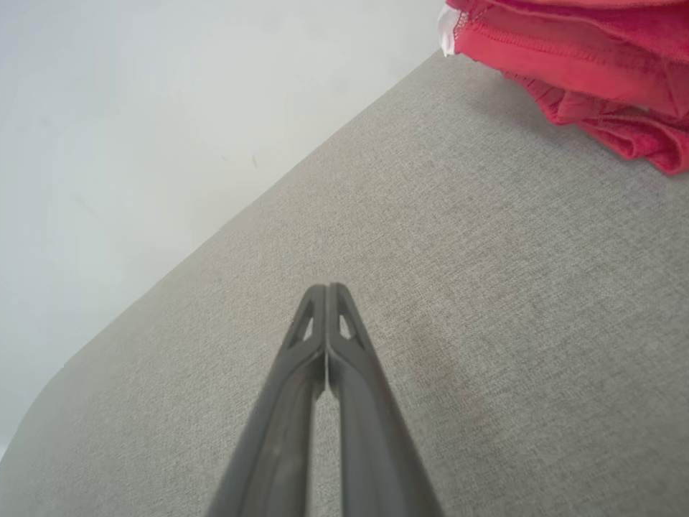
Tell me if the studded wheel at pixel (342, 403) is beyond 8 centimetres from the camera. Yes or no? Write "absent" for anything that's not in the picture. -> absent
